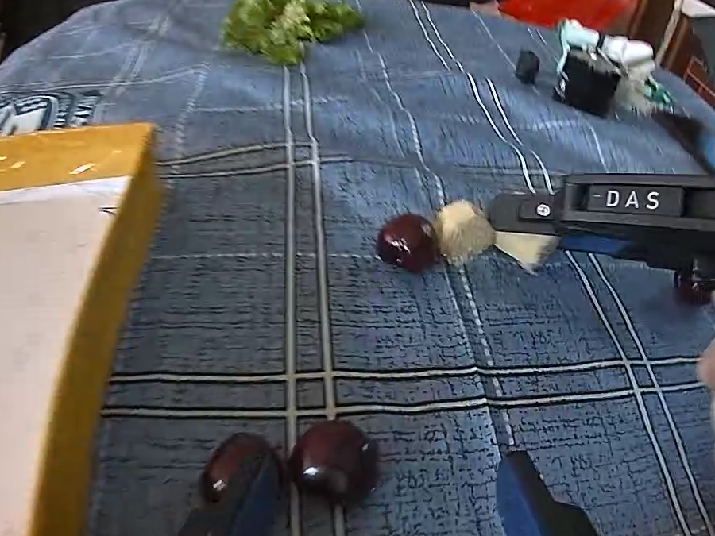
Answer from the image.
Looking at the dark red fruit seen at column 334, row 460, how wide is it, in mm? Reply in plain English. -> Maybe 28 millimetres.
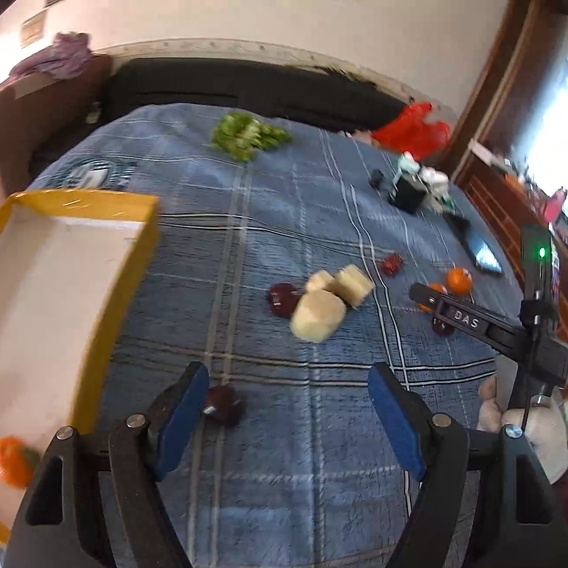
Looking at the pale fruit chunk seen at column 320, row 312, how wide is it, in mm? Reply in plain English. -> Maybe 35 millimetres.
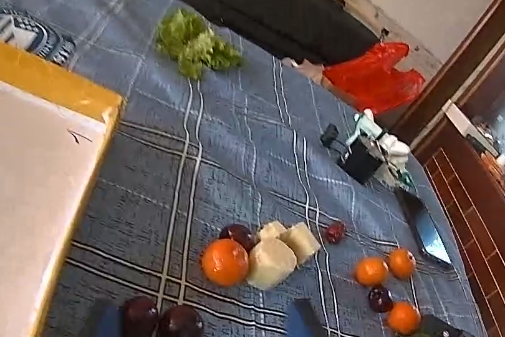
Looking at the tangerine seen at column 223, row 261, how wide is it, in mm? Reply in plain English. -> Maybe 36 millimetres.
